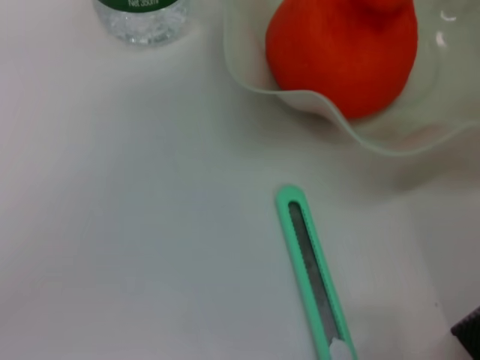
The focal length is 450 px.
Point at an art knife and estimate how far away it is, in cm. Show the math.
Position in the image: (312, 277)
Edge pixels: (296, 279), (328, 270)
Apparent span = sqrt((328 - 296)**2 + (279 - 270)**2) = 33 px
Actual span ~ 1.6 cm
Distance = focal length * actual span / apparent span = 450 * 1.6 / 33 = 21.8 cm
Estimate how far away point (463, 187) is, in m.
0.252
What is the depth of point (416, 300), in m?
0.218
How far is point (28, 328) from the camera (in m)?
0.201
